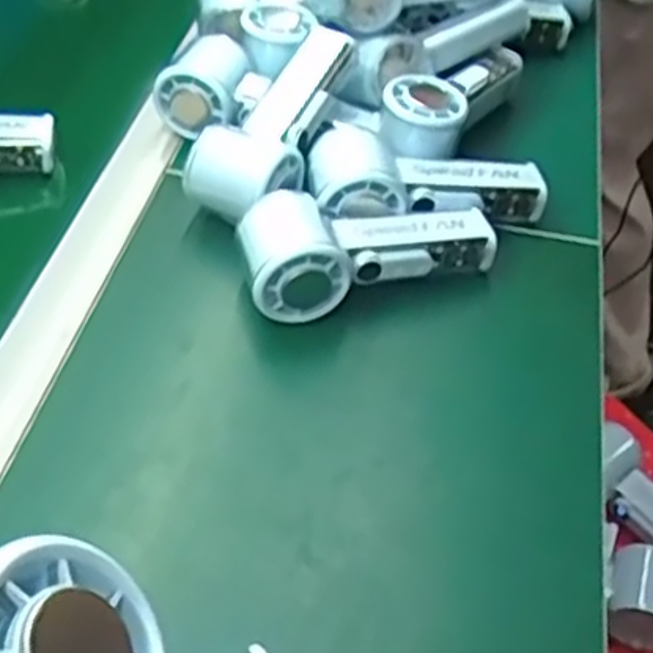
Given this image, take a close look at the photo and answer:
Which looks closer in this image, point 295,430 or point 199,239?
point 295,430

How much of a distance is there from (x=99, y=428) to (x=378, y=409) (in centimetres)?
14.8

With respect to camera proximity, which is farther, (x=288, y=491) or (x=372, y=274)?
(x=372, y=274)

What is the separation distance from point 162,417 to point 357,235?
6.26 inches

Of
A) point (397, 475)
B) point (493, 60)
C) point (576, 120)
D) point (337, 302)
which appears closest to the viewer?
point (397, 475)

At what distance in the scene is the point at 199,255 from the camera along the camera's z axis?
60.8 centimetres

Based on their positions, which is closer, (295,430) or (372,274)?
(295,430)

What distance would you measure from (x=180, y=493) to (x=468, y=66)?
386 mm

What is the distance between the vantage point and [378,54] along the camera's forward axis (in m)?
0.680

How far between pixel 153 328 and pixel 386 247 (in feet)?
0.473

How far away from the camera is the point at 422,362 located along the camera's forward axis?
570 millimetres

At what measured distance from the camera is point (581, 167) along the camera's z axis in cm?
85.7

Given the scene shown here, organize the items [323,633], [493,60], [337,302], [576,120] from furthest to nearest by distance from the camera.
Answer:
1. [576,120]
2. [493,60]
3. [337,302]
4. [323,633]

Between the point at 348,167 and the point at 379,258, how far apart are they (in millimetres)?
84

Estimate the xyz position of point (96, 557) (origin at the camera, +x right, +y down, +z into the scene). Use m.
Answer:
(-0.056, 0.056, 0.241)

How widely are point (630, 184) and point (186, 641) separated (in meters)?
0.980

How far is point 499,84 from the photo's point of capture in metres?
0.729

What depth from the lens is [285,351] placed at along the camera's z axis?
55.7 centimetres

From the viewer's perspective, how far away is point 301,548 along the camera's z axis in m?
0.469

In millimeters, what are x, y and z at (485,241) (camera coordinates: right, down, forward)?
(99, -53, 597)

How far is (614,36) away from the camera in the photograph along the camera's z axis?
958 millimetres

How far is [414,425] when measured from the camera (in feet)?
1.756

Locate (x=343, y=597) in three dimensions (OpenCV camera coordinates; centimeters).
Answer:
(0.8, 12.6, 45.7)
